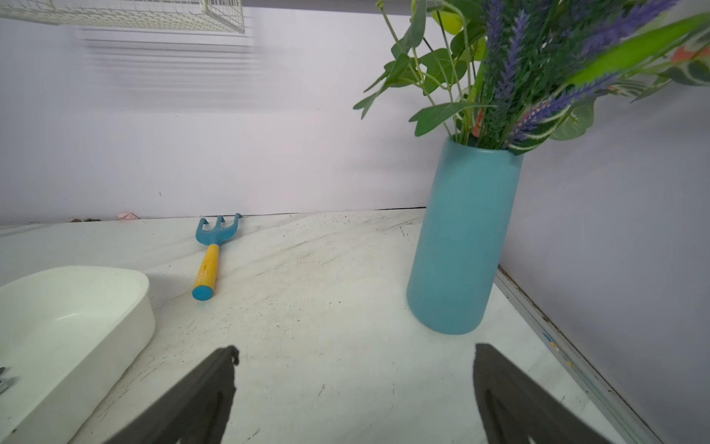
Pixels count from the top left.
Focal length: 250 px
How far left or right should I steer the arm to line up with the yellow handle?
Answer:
20.3 centimeters left
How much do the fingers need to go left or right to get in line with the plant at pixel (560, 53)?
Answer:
13.7 centimeters right
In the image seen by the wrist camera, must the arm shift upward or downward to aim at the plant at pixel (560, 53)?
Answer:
up
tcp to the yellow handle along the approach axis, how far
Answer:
19.7 centimeters
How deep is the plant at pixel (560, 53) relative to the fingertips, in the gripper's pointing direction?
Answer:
12.9 centimeters
